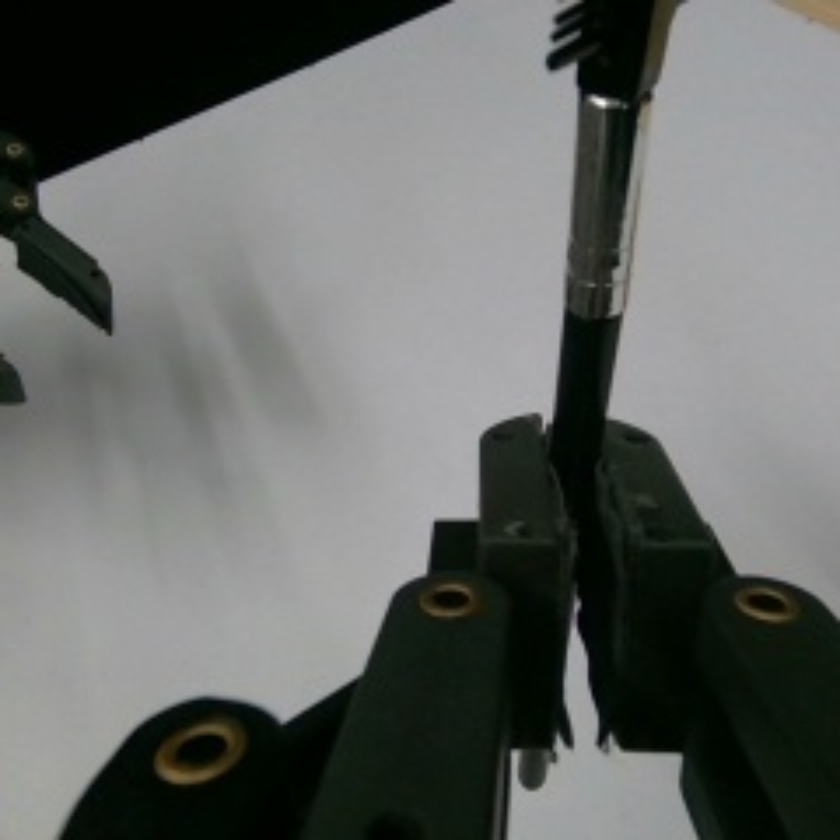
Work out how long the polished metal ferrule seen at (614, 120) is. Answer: 2.2 cm
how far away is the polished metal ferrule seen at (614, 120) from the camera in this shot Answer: 6.9 cm
